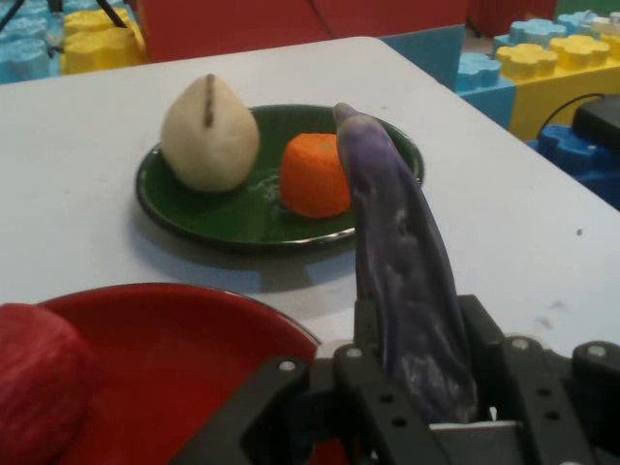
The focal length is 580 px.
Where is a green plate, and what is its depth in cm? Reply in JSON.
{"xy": [209, 212], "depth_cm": 45.3}
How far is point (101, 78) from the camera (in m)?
0.695
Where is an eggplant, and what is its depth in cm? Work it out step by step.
Location: (403, 281)
Edges: (357, 273), (447, 253)
Size in the image = sqrt((447 - 357)^2 + (273 - 253)^2) = 92 px
Real size ≈ 2.8 cm
Distance from the camera = focal length * real size / size in the image = 580 * 2.8 / 92 = 17.7 cm
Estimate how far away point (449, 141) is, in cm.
54.8
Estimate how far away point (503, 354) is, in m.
0.134
